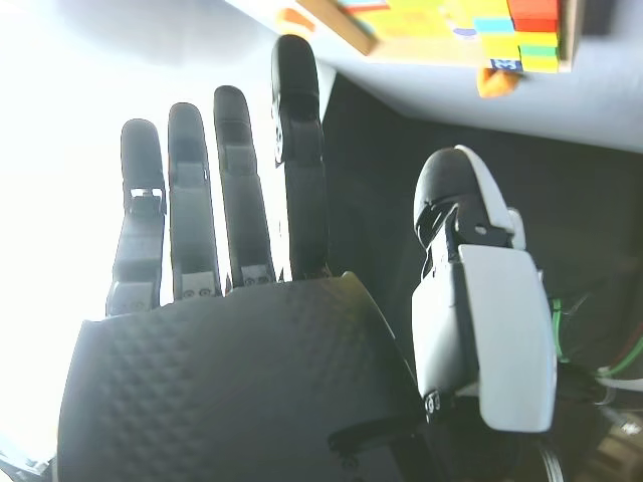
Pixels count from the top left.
> What's the z-distance of the spot at pixel 519,29 from the camera? Tell me briefly.
Close to 23.3 centimeters.
> is the spot at pixel 132,60 closer than 19 centimeters to the camera
Yes or no?
No.
> Please tell me the depth of the spot at pixel 259,59 as seen from the camera. Tell me briefly.
52.4 centimeters from the camera.
> The spot at pixel 58,146 is how far from the camera? Tell me briefly.
Close to 40.7 centimeters.
> So how far away from us is the spot at pixel 105,49 in this picture? Tell me briefly.
Approximately 40.3 centimeters.
